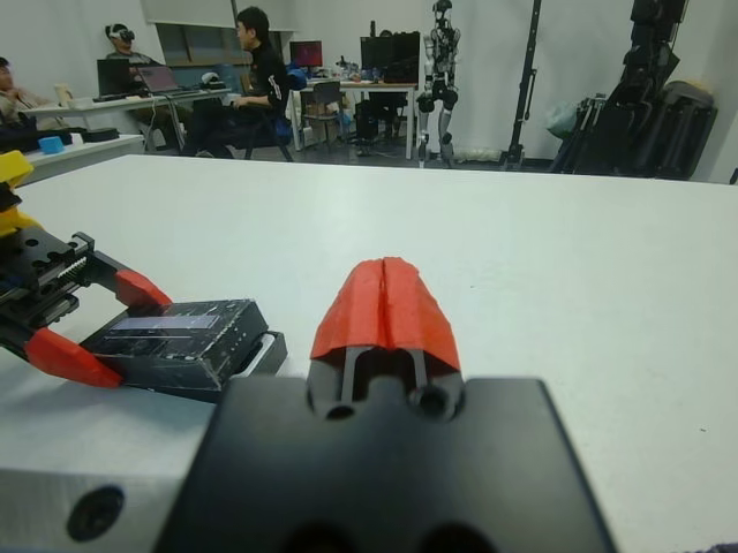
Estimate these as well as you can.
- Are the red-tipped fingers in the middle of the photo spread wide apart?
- No, they are closed together.
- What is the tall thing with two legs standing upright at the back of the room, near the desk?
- A humanoid robot
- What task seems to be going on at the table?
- A robot gripper on the left seems to be grasping a dark, scuffed box-shaped object on the white table.
- Find the distance between pixel column 510, row 61 and the camera.
- 2.86 metres
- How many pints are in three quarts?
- Six pints
